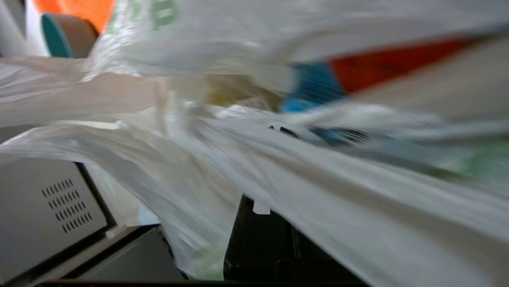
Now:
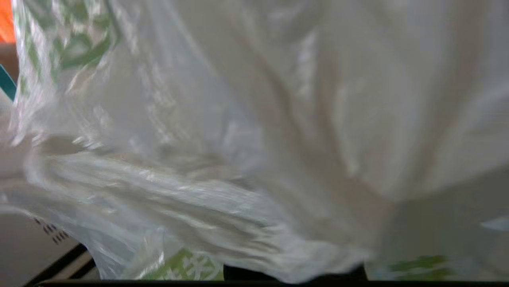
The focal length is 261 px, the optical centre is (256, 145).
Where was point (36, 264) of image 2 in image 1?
[42, 250]
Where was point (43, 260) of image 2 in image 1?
[50, 247]
